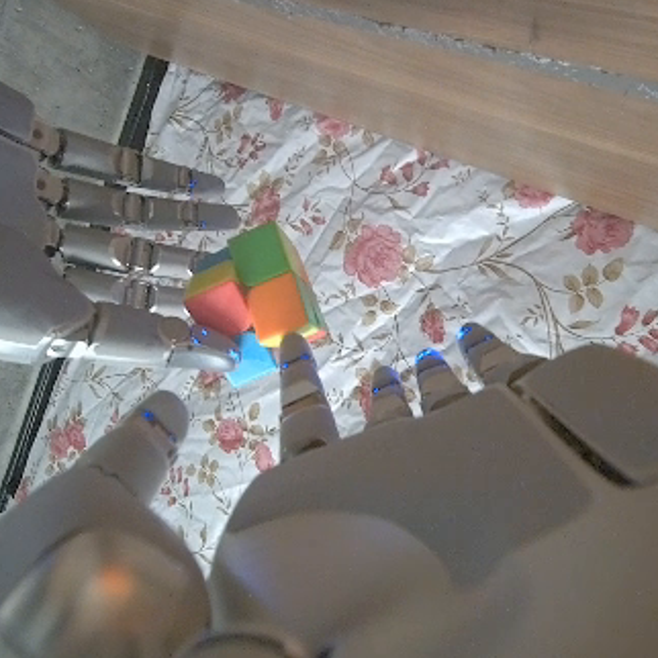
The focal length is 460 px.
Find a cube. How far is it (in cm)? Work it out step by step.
Pixel: (280, 301)
Endpoints: (254, 320), (314, 300)
Size in pixels = √((314 - 254)² + (320 - 300)²) = 63 px
Real size ≈ 2.8 cm
Depth = focal length · real size / size in pixels = 460 · 2.8 / 63 = 20.4 cm
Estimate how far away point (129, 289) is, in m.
0.24
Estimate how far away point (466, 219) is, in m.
0.56
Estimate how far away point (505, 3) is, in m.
0.24
